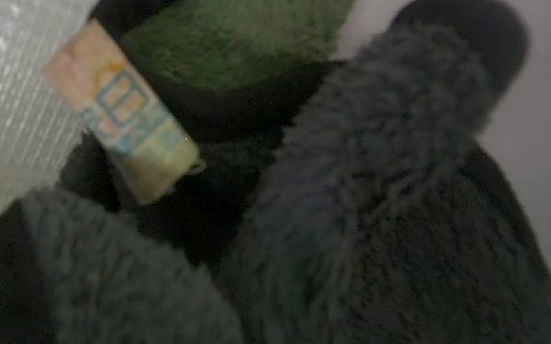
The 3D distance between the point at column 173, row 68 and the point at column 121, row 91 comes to 2.0 cm.
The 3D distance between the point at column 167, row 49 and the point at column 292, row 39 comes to 3.0 cm.
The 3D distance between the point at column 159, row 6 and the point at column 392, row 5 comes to 5.3 cm.
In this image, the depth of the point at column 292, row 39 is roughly 9.6 cm.
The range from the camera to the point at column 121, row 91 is 7.1 cm.
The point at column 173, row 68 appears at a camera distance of 8.8 cm.
